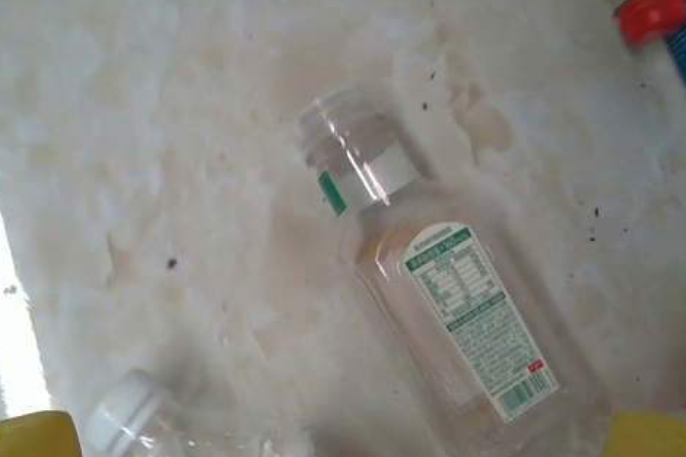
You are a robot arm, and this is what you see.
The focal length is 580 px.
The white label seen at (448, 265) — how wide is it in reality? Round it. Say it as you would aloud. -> One inch
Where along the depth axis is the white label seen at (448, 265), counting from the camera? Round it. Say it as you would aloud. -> Nine inches
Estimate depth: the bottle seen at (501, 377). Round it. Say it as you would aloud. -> Eight inches
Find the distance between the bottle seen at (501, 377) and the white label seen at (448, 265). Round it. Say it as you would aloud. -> Two inches
